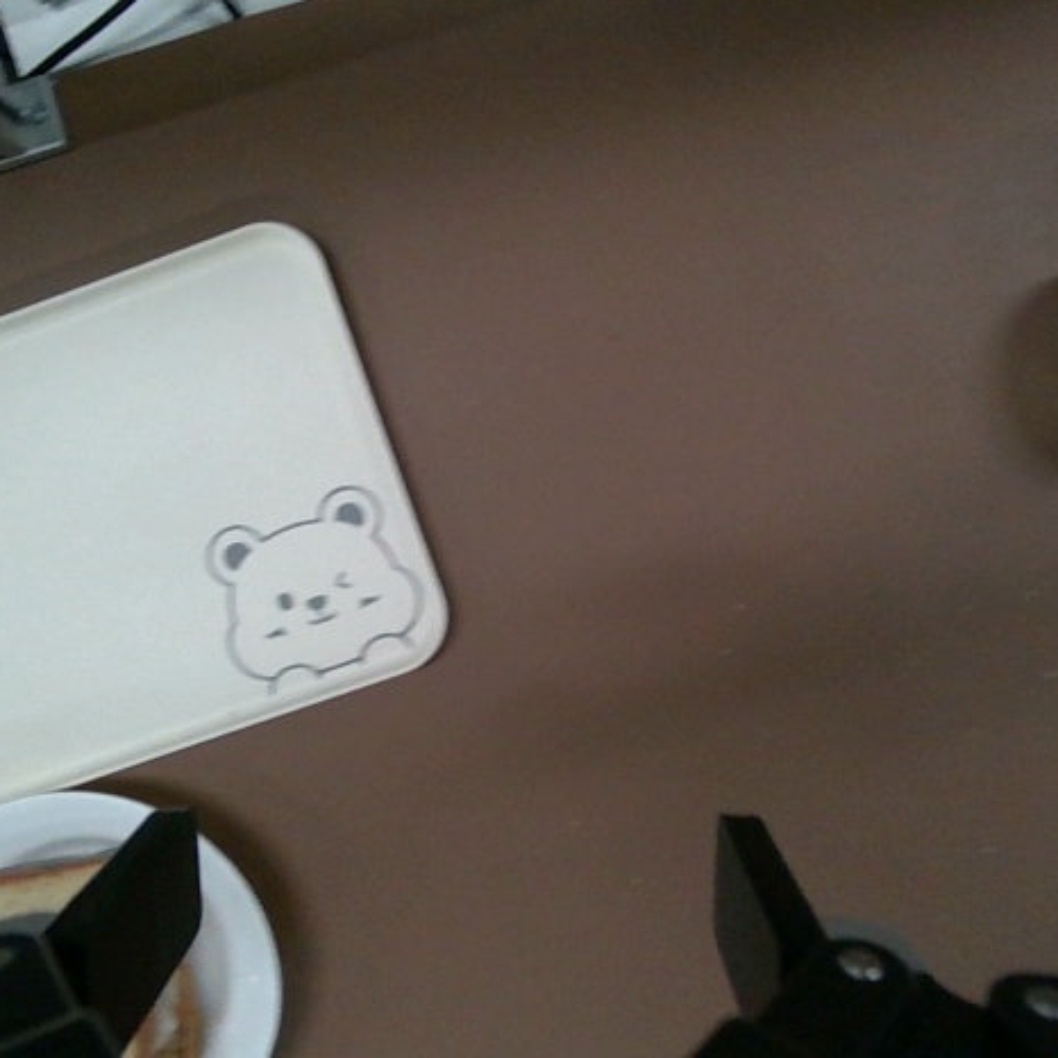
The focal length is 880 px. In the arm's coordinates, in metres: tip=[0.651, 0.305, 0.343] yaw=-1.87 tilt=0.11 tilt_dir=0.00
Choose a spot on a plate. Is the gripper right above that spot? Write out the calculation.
Plate: at (55, 825)
Where the gripper would land: (519, 613)
Error right in the picture ~ -0.265 m
Error up in the picture ~ -0.116 m
Picture right, in the arm's axes = (cos(yaw), sin(yaw)) = (cos(-1.87), sin(-1.87)) = (-0.295, -0.956)
Picture up, in the arm's axes = (-sin(yaw), cos(yaw)) = (0.956, -0.295)
Move = error right * picture right + error up * picture up = -0.265 * (-0.295, -0.956) + (-0.116) * (0.956, -0.295) = (-0.033, 0.288) m
Target = tip + move = (0.651, 0.305) + (-0.033, 0.288) = (0.618, 0.593) m
Distance to move = sqrt((-0.033)**2 + 0.288**2) = 0.290 m
Lined up (within 0.02 m)? 0.290 >= 0.02, so no
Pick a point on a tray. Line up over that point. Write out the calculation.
Tray: at (105, 530)
Where the gripper would land: (519, 613)
Error right in the picture ~ -0.242 m
Error up in the picture ~ 0.051 m
Picture right, in the arm's axes = (cos(yaw), sin(yaw)) = (cos(-1.87), sin(-1.87)) = (-0.295, -0.956)
Picture up, in the arm's axes = (-sin(yaw), cos(yaw)) = (0.956, -0.295)
Move = error right * picture right + error up * picture up = -0.242 * (-0.295, -0.956) + 0.051 * (0.956, -0.295) = (0.120, 0.216) m
Target = tip + move = (0.651, 0.305) + (0.120, 0.216) = (0.771, 0.521) m
Distance to move = sqrt(0.120**2 + 0.216**2) = 0.247 m
Lined up before moving (within 0.02 m)? 0.247 >= 0.02, so no
